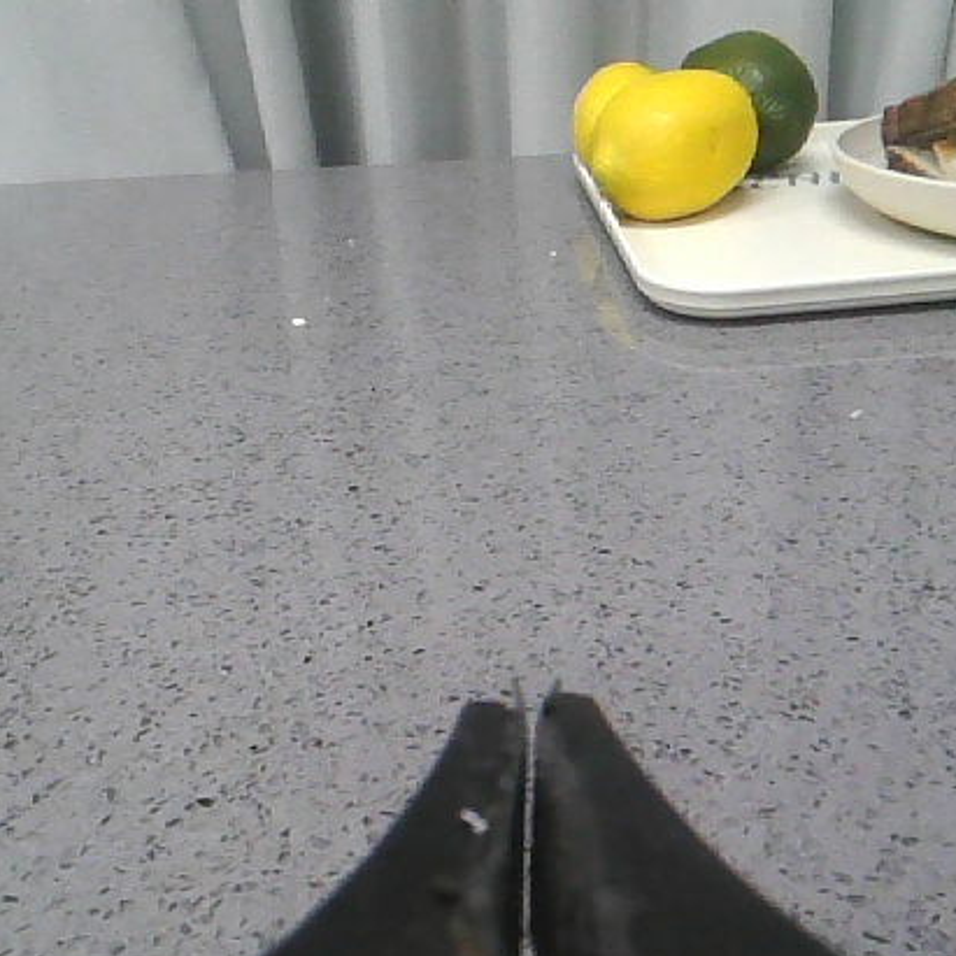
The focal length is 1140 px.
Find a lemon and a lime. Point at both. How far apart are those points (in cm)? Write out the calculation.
Lemon: pixel (675, 133), depth ≈ 49.3 cm
Lime: pixel (759, 59), depth ≈ 56.1 cm
Offset in the image plane ≈ 7.7 cm
Depth offset = 56.1 − 49.3 = 6.8 cm
Straight-line distance = √(offset in the image plane² + depth offset²) = √(7.7² + 6.8²) = 10.3 cm
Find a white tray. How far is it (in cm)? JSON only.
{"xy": [789, 245], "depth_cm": 48.5}
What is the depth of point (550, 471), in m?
0.31
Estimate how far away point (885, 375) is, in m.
0.36
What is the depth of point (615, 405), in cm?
35.0
